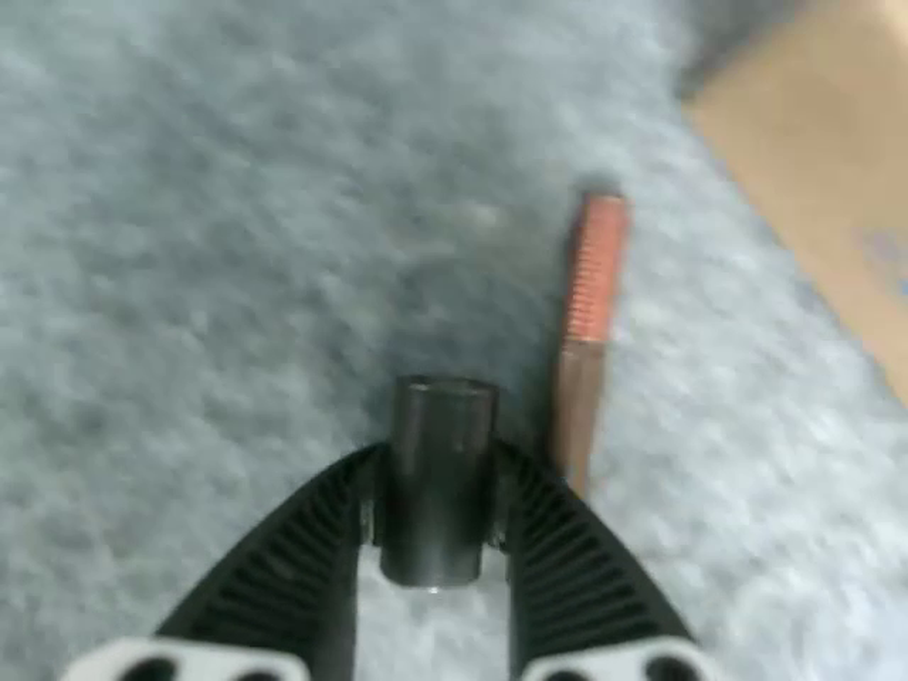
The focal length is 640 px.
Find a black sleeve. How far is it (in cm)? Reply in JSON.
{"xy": [439, 426], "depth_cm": 10.6}
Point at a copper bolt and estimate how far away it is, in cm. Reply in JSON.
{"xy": [585, 324], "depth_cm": 11.8}
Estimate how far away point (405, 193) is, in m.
0.121
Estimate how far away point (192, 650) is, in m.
0.068
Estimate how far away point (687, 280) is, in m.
0.126
